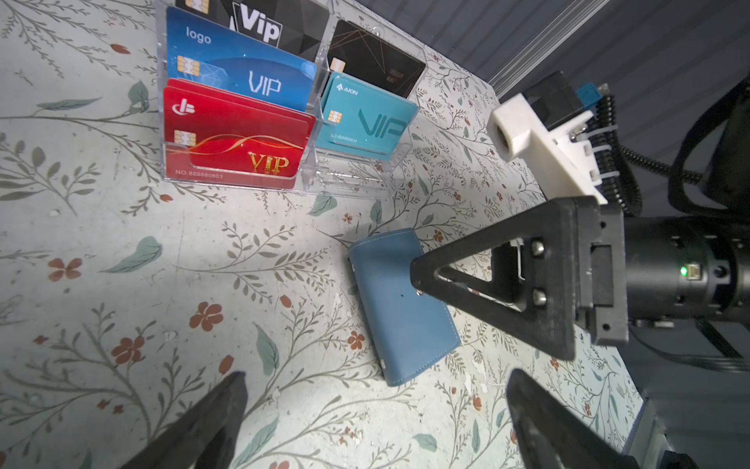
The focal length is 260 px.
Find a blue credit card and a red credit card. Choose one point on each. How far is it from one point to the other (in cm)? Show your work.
Blue credit card: at (217, 57), depth ~ 16.1 cm
Red credit card: at (238, 137), depth ~ 18.0 cm
Offset across the image ~ 4.0 cm
Depth offset = 18.0 - 16.1 = 1.9 cm
Total distance = sqrt(offset across the image**2 + depth offset**2) = sqrt(4.0**2 + 1.9**2) = 4.4 cm
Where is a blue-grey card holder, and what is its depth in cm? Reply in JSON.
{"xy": [410, 321], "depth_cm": 21.0}
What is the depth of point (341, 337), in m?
0.204
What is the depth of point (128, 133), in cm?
17.3
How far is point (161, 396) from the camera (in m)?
0.137
